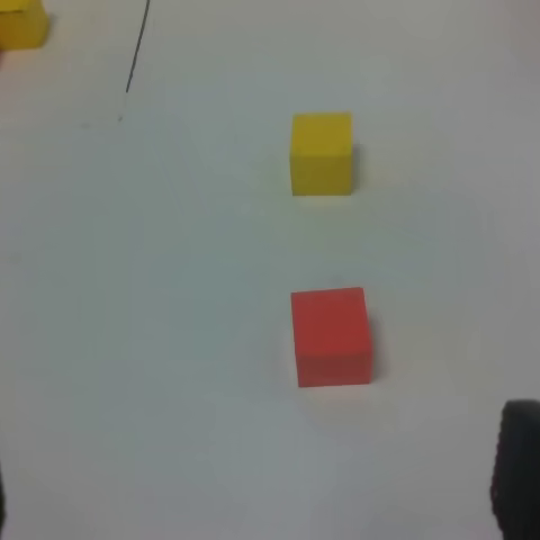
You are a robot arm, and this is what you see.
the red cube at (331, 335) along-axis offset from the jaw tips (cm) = 22.3
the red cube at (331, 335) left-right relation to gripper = right
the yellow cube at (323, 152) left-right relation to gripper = right
